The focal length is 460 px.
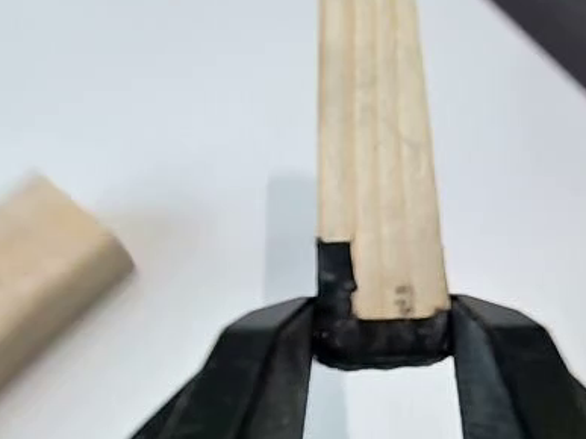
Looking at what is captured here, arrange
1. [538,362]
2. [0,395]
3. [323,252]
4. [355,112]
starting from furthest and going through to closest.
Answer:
[0,395]
[355,112]
[323,252]
[538,362]

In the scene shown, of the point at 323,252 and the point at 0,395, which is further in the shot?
the point at 0,395

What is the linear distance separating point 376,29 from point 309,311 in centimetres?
8.9

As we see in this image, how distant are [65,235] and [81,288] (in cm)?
2.0

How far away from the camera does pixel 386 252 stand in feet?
0.328

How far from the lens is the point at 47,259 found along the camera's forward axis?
6.59 inches

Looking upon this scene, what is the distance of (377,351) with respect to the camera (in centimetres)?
8.9

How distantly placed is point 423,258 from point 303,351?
0.111 ft

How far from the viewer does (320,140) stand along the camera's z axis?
12.0 cm

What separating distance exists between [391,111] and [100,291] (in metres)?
0.117

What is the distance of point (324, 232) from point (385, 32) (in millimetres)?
68

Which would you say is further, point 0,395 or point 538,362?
point 0,395

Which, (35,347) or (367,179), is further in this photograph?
(35,347)

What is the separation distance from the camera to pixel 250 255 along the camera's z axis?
191 mm

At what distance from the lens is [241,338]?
7.4cm

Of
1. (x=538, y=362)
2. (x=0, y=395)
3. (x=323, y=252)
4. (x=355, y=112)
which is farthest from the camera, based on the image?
(x=0, y=395)

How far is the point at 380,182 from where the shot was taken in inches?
4.36

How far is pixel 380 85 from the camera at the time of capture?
0.128 metres

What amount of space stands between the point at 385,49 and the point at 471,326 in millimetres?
89

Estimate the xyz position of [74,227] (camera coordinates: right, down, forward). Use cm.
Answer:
(-7.5, 0.4, 17.7)

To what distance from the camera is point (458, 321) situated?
8.4cm

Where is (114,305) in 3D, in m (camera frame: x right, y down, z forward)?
(-0.061, 0.030, 0.169)

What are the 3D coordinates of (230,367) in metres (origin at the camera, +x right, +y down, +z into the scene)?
(-0.009, 0.022, 0.068)
